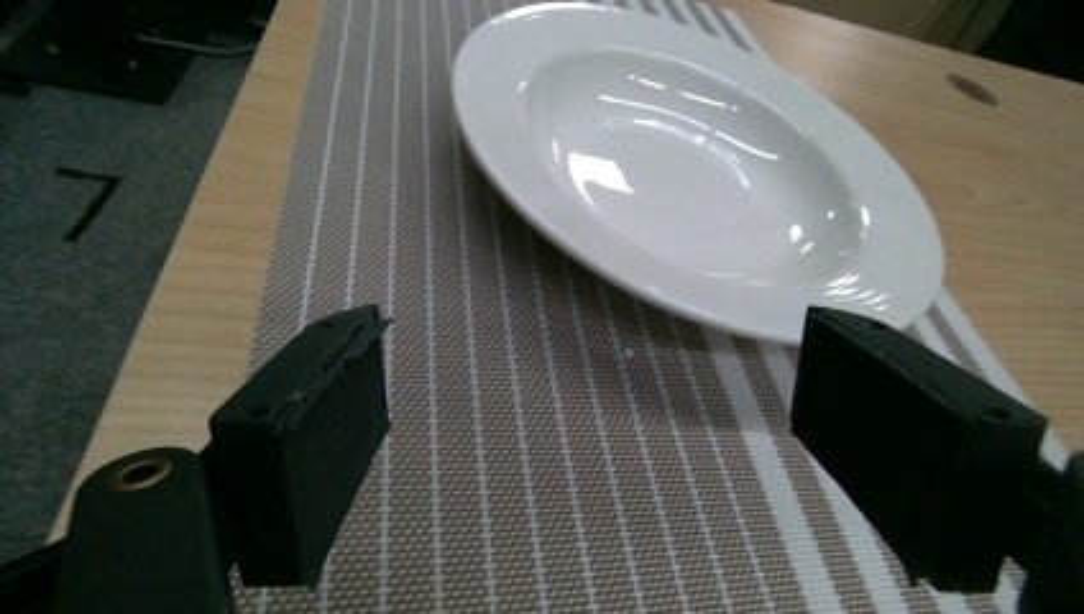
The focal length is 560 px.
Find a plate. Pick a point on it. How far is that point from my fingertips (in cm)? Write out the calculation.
Where the fingertips would meet: pixel (592, 339), depth ≈ 11.2 cm
Plate: pixel (683, 165), depth ≈ 27.5 cm
Forward = object depth - fingertip depth = 27.5 - 11.2 = 16.3 cm
Right of the fingertips ≈ 6.1 cm
Down from the fingertips ≈ -7.7 cm
Straight-line distance = sqrt(forward^2 + right^2 + down^2) = sqrt(16.3^2 + 6.1^2 + (-7.7)^2) = 19.0 cm
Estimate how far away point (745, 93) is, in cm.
28.1
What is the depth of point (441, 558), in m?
0.135
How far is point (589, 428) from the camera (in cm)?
16.9
